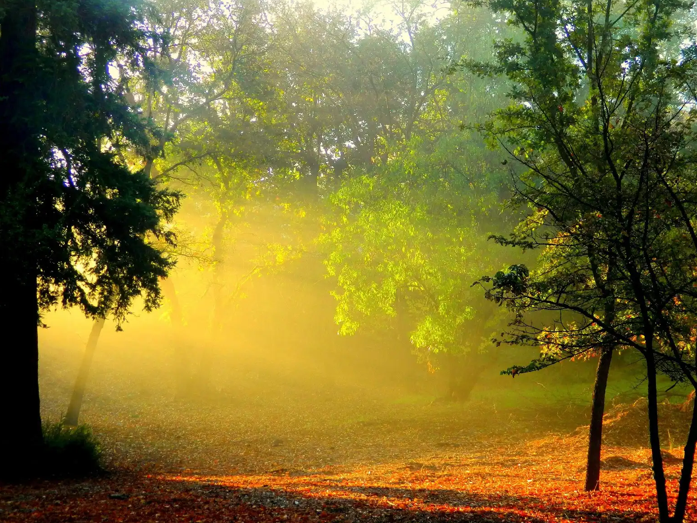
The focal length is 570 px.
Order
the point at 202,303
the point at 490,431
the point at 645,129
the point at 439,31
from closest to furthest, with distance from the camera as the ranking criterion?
the point at 645,129 → the point at 490,431 → the point at 439,31 → the point at 202,303

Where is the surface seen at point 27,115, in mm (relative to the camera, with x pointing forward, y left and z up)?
(10969, 6156, 2797)

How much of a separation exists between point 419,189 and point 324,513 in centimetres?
1580

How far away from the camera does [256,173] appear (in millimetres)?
23963

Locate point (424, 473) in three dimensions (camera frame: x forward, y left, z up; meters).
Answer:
(13.95, -1.87, -5.19)

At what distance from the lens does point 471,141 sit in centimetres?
2361

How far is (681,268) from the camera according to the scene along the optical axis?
23.3 ft

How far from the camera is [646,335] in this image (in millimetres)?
6034

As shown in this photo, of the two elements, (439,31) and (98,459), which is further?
(439,31)

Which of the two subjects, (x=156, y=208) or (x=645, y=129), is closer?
(x=645, y=129)

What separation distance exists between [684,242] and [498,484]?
6658 millimetres

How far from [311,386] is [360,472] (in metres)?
17.5

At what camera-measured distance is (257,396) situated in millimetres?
28831

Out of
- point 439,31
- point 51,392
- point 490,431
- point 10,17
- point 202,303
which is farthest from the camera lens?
point 202,303

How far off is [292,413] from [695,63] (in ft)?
68.4

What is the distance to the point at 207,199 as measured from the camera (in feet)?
93.5

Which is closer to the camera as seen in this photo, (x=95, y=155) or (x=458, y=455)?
(x=95, y=155)

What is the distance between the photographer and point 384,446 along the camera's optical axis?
18545mm

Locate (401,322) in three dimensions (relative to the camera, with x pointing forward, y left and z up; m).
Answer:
(31.42, -2.93, -3.34)

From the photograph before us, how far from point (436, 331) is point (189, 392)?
12593 millimetres

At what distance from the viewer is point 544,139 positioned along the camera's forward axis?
10.2 meters

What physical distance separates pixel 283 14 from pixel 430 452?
2395 cm

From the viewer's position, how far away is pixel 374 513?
28.8 feet
